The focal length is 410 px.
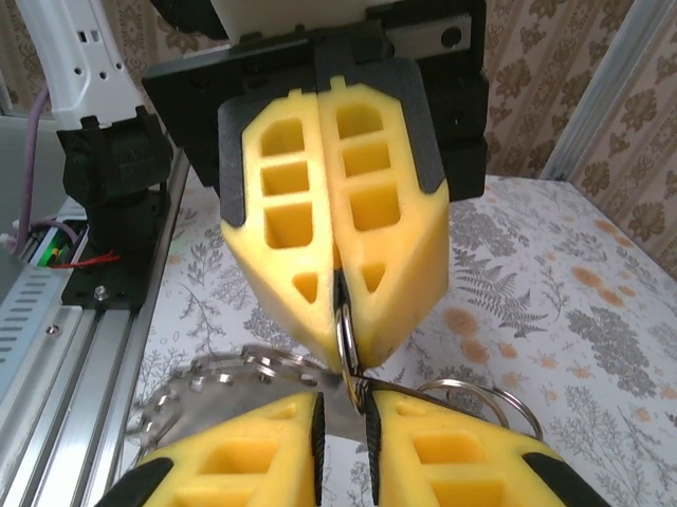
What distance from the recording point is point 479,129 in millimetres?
140

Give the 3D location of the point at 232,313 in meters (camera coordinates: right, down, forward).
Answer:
(-0.109, 0.060, 0.413)

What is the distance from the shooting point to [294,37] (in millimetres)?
115

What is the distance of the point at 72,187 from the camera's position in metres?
0.37

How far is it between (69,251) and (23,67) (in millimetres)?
360

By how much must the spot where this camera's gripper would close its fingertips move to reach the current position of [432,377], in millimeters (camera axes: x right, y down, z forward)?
(85, 84, 302)

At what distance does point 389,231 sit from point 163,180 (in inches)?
14.83

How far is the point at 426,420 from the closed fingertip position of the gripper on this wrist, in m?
0.02

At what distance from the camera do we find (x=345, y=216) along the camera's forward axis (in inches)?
3.47

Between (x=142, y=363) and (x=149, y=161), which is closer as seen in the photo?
(x=142, y=363)

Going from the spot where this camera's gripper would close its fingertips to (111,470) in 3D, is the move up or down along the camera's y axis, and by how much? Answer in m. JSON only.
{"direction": "down", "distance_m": 0.117}

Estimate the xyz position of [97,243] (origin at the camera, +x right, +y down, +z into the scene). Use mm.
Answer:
(-253, -10, 425)

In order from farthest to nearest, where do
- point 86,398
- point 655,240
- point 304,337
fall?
point 655,240, point 86,398, point 304,337

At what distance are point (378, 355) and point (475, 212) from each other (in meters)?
0.61

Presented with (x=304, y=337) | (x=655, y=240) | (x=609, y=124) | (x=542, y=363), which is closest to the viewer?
(x=304, y=337)

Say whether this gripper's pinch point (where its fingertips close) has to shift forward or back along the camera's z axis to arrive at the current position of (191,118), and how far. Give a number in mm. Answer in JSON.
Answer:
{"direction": "forward", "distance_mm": 33}

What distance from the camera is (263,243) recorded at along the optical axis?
0.09 meters

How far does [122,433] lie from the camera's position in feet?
1.01

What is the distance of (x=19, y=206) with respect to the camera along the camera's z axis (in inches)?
18.90

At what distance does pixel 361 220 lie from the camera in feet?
0.31

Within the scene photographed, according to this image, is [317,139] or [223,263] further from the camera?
[223,263]

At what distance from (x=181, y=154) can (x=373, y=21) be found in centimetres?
58.3

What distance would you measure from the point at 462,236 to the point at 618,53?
1.551 ft

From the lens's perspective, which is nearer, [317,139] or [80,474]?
[317,139]

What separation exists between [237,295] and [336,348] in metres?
0.37

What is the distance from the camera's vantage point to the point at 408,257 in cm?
8.3

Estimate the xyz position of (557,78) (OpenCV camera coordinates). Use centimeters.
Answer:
(39.9, -32.2, 75.4)
